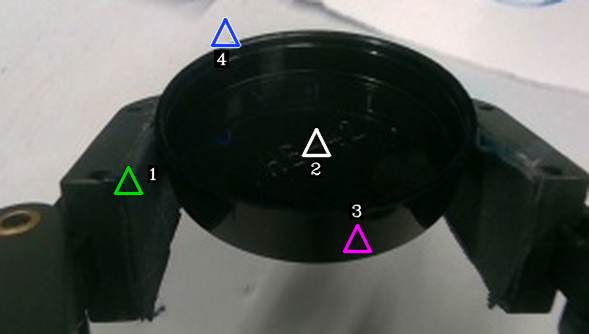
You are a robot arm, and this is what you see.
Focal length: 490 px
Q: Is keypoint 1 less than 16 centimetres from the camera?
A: Yes
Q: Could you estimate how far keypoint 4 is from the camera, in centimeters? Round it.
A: Roughly 17 centimetres
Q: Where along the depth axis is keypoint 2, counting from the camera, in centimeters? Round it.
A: Roughly 9 centimetres
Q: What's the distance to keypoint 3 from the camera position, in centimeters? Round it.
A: Roughly 7 centimetres
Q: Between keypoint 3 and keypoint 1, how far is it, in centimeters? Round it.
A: Roughly 3 centimetres
